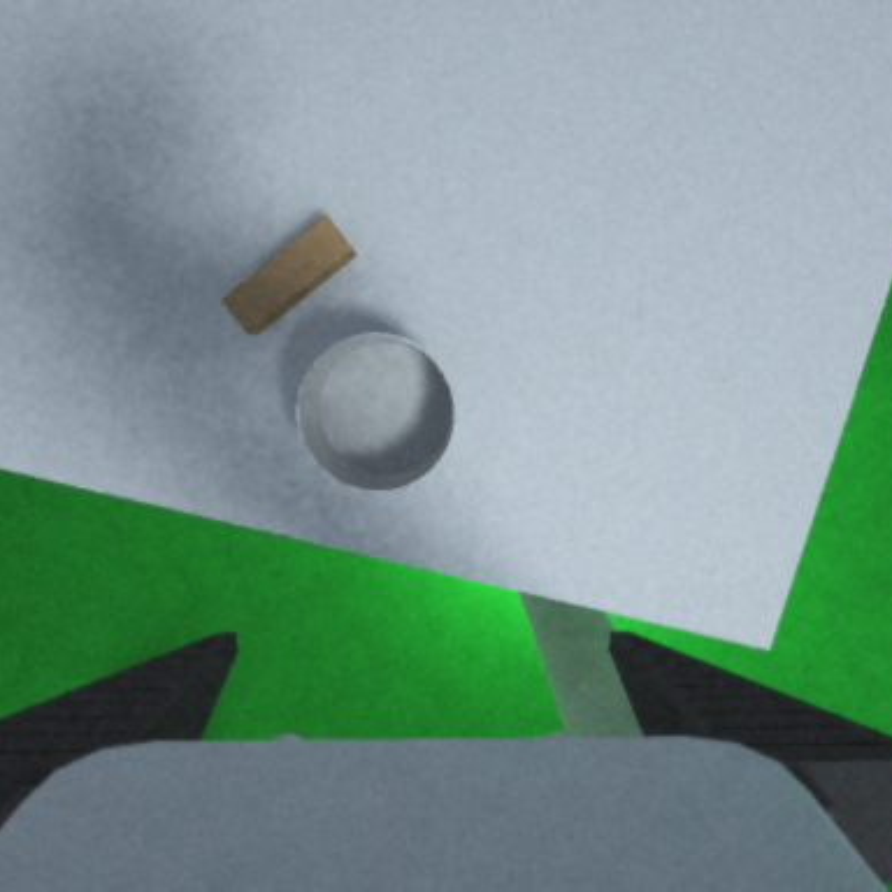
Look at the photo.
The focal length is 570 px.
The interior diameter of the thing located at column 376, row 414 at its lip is 3.3 in.
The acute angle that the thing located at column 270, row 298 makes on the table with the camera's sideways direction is 37 degrees.
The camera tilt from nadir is 7 degrees.
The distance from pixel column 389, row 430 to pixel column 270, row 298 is 4.0 in.
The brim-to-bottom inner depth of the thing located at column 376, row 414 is 1.8 in.
